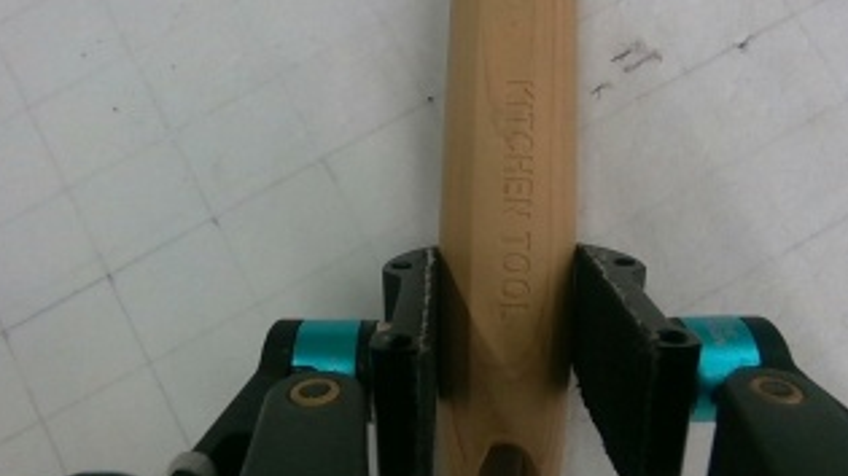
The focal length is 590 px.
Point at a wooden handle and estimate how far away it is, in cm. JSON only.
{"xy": [512, 119], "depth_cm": 8.5}
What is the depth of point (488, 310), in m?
0.08
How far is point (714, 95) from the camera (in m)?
0.11
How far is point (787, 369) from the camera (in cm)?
7.1
